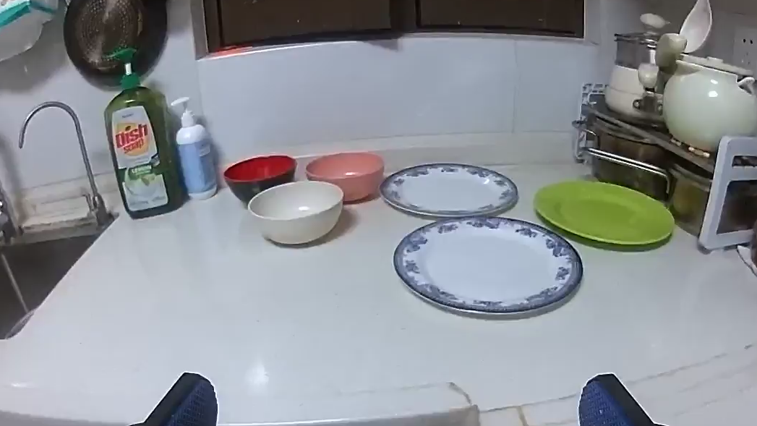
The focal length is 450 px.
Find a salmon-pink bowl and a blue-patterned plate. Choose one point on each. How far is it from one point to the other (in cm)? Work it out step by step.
Salmon-pink bowl: pixel (353, 179), depth ~ 63.7 cm
Blue-patterned plate: pixel (469, 264), depth ~ 50.4 cm
Gap across the image ~ 18.6 cm
Depth gap = 63.7 - 50.4 = 13.3 cm
Total distance = sqrt(gap across the image**2 + depth gap**2) = sqrt(18.6**2 + 13.3**2) = 22.9 cm
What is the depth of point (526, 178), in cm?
75.6
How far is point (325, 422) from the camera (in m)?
0.316
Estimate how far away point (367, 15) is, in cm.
65.4
